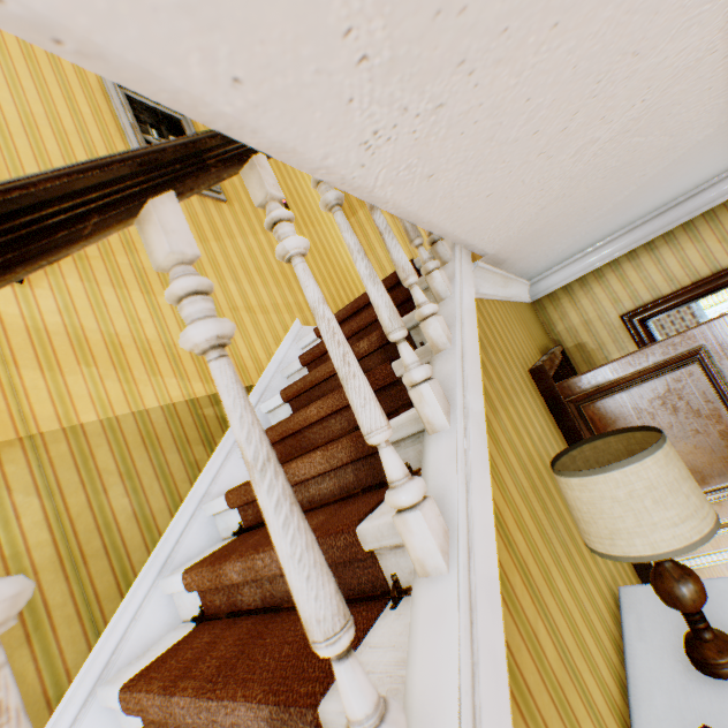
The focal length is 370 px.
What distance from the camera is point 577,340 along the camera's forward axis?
4.13 meters

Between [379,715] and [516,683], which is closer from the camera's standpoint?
[379,715]

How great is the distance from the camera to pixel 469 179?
126 centimetres

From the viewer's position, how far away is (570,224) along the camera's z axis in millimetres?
2500

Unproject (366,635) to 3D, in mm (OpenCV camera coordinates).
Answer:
(8, 726, 987)

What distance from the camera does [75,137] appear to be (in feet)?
8.40

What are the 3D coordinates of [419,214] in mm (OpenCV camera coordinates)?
(204, -545, 1347)

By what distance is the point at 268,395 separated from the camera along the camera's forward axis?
2.86m

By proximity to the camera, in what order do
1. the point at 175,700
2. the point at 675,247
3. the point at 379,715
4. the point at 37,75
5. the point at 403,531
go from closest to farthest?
the point at 379,715, the point at 403,531, the point at 175,700, the point at 37,75, the point at 675,247

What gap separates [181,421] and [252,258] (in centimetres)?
179

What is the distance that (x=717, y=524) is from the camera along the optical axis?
1.17m

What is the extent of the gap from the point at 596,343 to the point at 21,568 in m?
4.81

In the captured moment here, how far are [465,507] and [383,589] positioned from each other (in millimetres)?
442

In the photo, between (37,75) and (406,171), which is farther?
(37,75)

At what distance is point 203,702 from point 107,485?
3.91 ft

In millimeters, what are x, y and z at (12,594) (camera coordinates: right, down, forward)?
(-295, 193, 309)

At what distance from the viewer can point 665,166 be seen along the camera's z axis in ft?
7.21

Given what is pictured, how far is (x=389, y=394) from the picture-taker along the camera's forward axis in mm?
1806

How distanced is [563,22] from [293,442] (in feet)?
6.67

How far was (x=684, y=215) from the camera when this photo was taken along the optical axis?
3.47 m

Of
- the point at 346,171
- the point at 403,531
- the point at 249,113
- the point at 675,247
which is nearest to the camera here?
the point at 249,113

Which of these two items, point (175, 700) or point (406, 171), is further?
point (175, 700)

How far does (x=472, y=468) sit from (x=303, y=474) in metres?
0.86
